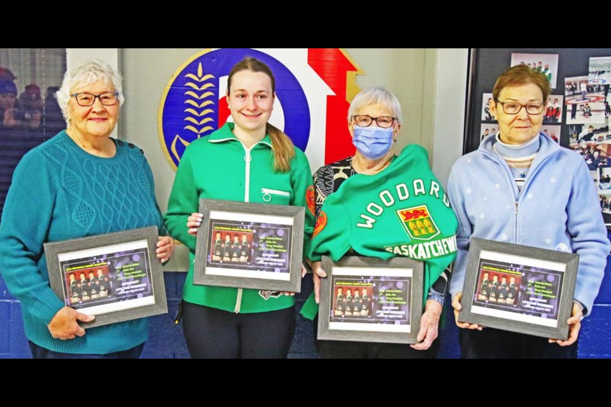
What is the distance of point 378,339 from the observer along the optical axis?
8.43 ft

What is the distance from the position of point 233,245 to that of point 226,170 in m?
0.35

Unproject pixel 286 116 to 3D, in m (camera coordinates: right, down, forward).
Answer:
(-0.10, -0.47, 2.95)

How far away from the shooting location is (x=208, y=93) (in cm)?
291

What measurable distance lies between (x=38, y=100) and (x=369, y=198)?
5.80 ft

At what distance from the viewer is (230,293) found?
2596mm

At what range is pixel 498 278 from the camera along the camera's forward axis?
2.53 meters

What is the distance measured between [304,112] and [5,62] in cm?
156

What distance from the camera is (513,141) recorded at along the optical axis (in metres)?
2.57

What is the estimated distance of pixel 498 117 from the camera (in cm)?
258

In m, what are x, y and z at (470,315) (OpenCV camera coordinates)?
(0.76, 0.52, 2.54)

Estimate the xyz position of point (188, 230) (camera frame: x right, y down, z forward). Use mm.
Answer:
(-549, 127, 2570)

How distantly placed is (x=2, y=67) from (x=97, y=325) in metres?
1.44

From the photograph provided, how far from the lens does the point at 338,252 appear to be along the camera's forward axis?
2.54 meters

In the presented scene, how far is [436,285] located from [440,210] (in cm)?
36

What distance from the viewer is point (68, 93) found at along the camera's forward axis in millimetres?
2404

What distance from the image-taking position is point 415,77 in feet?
9.93

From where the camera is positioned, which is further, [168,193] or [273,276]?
[168,193]

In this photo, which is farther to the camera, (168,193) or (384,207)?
(168,193)

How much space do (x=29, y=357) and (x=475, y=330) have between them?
2.35 m

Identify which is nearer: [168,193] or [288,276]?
[288,276]
